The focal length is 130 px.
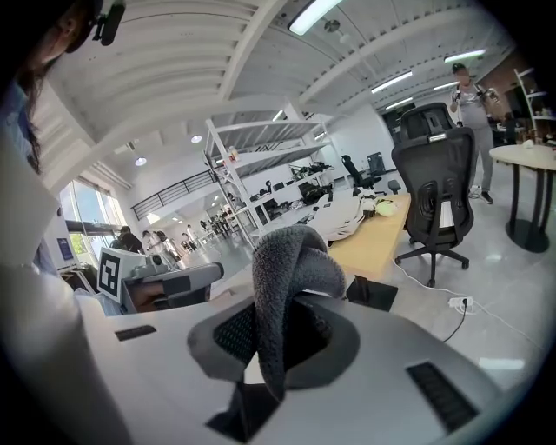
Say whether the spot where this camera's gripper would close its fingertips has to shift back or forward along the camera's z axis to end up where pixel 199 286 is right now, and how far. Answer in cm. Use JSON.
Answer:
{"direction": "forward", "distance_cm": 3.9}

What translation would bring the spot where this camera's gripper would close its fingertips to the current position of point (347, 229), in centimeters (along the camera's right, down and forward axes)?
(29.2, -3.5, 38.4)

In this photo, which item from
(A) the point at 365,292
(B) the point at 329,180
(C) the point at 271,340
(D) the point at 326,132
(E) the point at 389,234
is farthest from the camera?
(B) the point at 329,180

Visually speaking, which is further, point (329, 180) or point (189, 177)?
point (189, 177)

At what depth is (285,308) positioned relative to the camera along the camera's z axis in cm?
7.9

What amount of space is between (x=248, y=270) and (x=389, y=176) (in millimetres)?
5033

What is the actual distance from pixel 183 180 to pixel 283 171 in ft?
15.643

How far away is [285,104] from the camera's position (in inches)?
87.38

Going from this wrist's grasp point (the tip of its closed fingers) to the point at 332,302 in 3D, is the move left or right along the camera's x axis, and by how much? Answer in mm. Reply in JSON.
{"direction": "right", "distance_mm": 43}

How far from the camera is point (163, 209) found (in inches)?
199.29

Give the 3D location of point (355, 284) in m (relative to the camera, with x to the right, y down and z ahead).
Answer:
(0.708, 0.533, 1.019)

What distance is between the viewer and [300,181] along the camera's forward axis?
160.9 cm

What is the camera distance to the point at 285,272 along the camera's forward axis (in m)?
0.079

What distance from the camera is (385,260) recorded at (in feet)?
1.017

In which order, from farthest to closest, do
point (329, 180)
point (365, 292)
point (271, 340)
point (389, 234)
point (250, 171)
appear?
point (329, 180), point (250, 171), point (365, 292), point (389, 234), point (271, 340)

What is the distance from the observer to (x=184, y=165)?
5.279 m

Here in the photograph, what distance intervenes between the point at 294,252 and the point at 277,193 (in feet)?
4.538

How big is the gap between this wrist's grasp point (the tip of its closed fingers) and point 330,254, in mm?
435

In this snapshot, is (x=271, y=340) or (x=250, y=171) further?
(x=250, y=171)

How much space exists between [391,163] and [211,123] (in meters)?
5.906

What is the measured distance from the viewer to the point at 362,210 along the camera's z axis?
1.794 feet

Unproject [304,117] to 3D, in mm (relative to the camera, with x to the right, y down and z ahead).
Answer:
(612, -2394, 2408)

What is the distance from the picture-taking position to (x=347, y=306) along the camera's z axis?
0.066 metres

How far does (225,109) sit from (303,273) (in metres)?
2.756

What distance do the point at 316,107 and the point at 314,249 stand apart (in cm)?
454.7

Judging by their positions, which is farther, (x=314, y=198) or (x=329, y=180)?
(x=329, y=180)

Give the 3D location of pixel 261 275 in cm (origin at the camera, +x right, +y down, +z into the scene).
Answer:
(-1.0, 3.1, 7.8)
